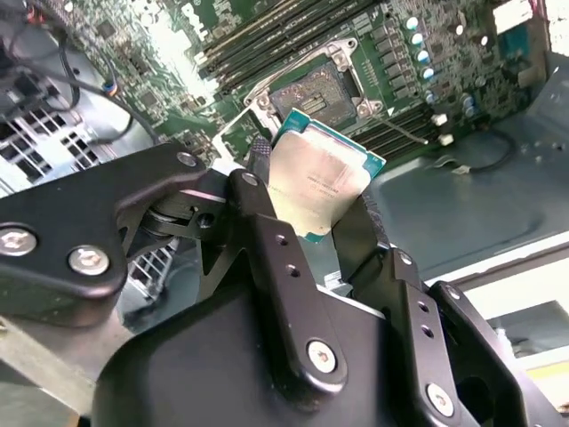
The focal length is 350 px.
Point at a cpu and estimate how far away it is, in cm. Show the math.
Position in the image: (315, 181)
Edge pixels: (270, 155), (352, 203)
Apparent size = √((352 - 270)² + (203 - 155)²) = 95 px
Actual size ≈ 4.0 cm
Depth = focal length · actual size / apparent size = 350 · 4.0 / 95 = 14.7 cm
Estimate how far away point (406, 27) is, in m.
0.261
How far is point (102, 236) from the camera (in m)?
0.069
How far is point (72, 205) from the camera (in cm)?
7.1
